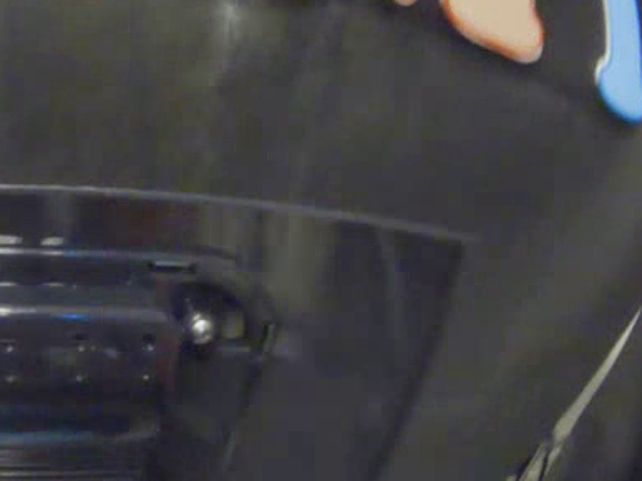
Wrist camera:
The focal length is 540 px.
1. Give me the depth of pixel (296, 15).
31.2 cm
2. Let me know whether pixel (272, 116) is farther from the camera than 14 cm. (yes/no)
yes
3. At what distance from the camera does pixel (281, 241) appear?
37.7 cm
